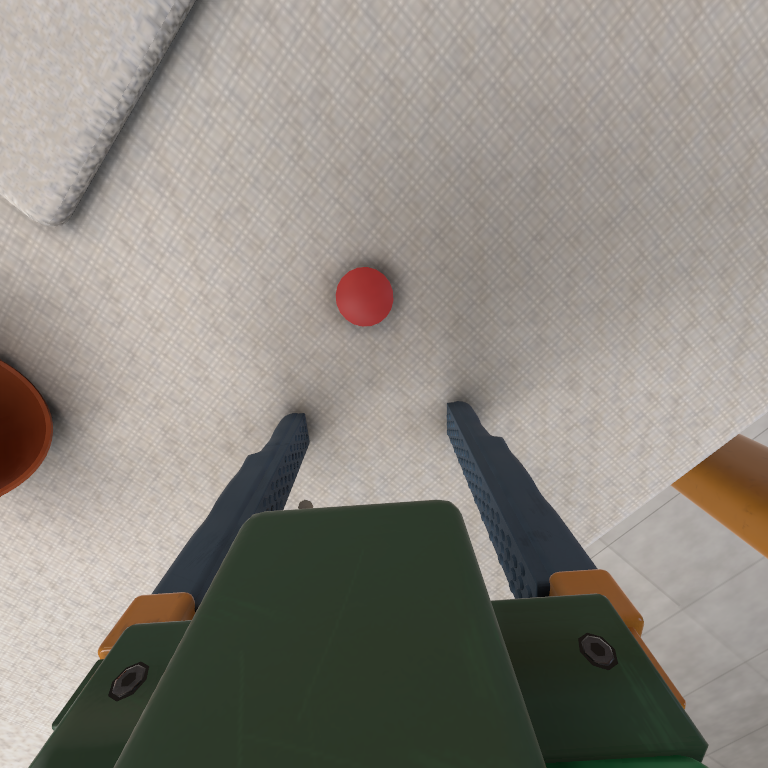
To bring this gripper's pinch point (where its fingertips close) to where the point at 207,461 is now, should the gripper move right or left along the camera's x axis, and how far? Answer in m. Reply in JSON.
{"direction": "left", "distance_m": 0.087}

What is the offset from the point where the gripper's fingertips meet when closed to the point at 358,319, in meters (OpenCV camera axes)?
(-0.007, -0.046, -0.026)

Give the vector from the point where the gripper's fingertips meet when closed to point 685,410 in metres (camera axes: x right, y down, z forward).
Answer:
(0.153, -0.006, 0.000)

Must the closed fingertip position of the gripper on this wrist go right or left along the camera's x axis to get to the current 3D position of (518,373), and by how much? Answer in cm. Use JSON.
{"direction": "right", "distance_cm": 6.7}

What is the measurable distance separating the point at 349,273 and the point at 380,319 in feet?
0.07

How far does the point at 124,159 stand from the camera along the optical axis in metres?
0.13

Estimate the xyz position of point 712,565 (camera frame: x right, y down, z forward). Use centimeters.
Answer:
(112.8, 62.3, 115.9)

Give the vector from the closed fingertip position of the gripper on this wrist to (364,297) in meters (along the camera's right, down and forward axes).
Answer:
(-0.004, -0.054, -0.033)

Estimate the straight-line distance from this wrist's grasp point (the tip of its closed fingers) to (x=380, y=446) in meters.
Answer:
0.01

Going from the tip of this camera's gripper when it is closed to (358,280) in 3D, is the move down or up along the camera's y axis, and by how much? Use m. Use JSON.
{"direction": "up", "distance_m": 0.061}

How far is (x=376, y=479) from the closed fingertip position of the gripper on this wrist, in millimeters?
33

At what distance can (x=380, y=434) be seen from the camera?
0.17 m

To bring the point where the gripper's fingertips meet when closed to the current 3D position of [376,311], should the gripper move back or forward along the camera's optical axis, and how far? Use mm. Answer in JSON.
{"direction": "back", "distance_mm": 28}

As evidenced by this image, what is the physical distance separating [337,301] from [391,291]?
23mm

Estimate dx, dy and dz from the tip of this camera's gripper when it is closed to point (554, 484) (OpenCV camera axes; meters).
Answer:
(0.095, 0.035, 0.014)

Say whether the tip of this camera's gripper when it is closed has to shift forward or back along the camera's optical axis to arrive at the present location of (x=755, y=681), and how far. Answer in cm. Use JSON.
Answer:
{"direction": "forward", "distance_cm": 120.2}

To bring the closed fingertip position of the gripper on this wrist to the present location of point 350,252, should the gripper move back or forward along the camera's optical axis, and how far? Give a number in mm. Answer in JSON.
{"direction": "back", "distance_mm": 26}

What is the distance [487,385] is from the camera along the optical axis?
0.16 meters

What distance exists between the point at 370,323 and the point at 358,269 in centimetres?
2.2

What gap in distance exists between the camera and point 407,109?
0.411 feet
